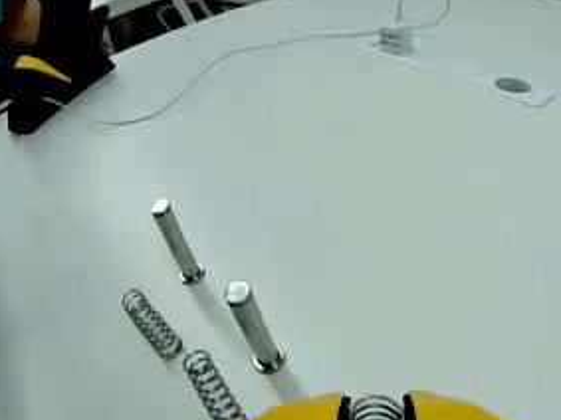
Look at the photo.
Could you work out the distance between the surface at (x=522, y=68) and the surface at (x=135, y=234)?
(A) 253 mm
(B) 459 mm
B

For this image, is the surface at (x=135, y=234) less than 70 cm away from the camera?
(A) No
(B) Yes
B

